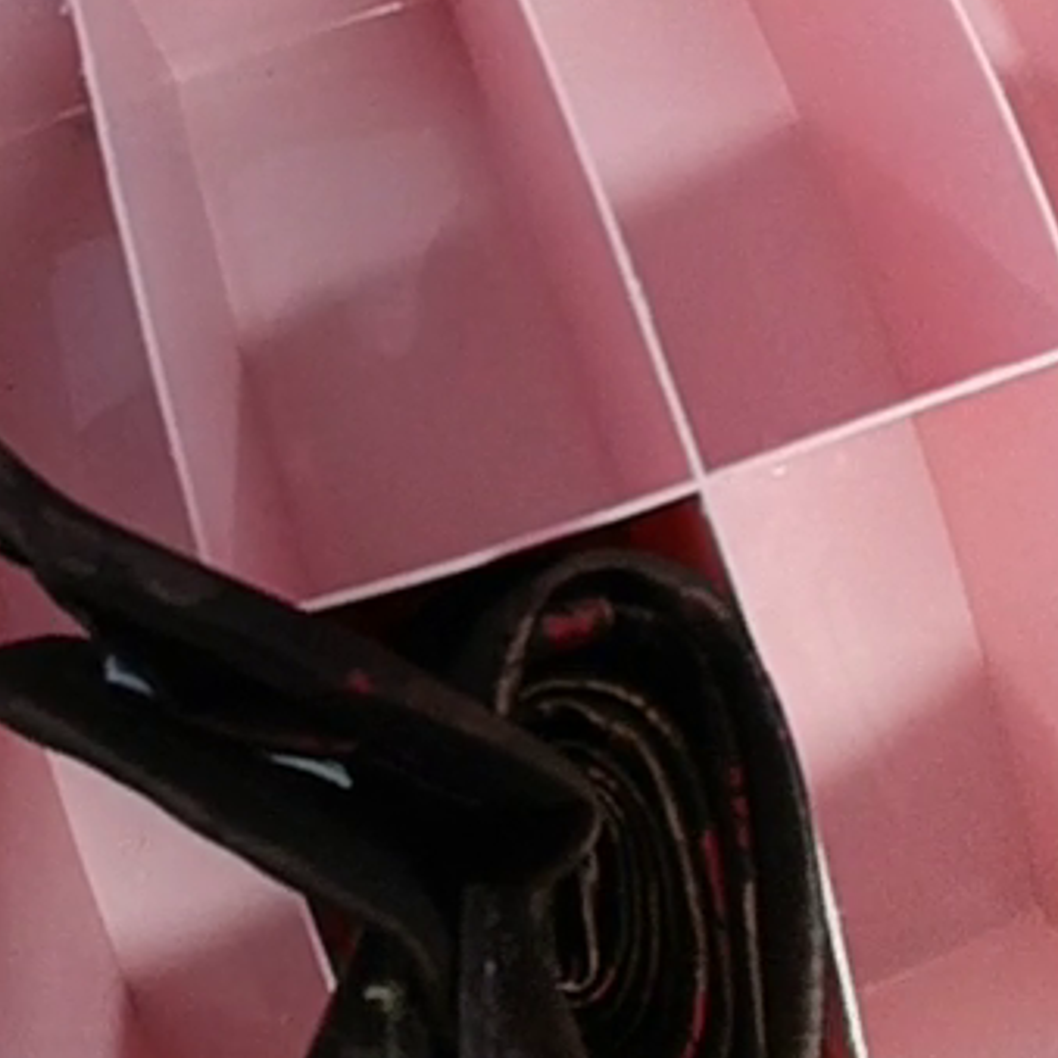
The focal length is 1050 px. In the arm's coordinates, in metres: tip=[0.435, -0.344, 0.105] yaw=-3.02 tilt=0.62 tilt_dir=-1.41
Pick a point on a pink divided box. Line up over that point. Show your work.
Pink divided box: at (769, 85)
Going straight down, the gripper lands at: (465, 780)
Error right in the image: about 0.062 m
Error up in the image: about 0.131 m
Image right, in the arm's axes = (cos(yaw), sin(yaw)) = (cos(-3.02), sin(-3.02)) = (-0.993, -0.121)
Image up, in the arm's axes = (-sin(yaw), cos(yaw)) = (0.121, -0.993)
Move = error right * image right + error up * image up = 0.062 * (-0.993, -0.121) + 0.131 * (0.121, -0.993) = (-0.046, -0.138) m
New position = tip + move = (0.435, -0.344) + (-0.046, -0.138) = (0.389, -0.482) m
Length of the move = sqrt((-0.046)^2 + (-0.138)^2) = 0.145 m
Lined up already (within 0.02 m)? 0.145 >= 0.02, so no
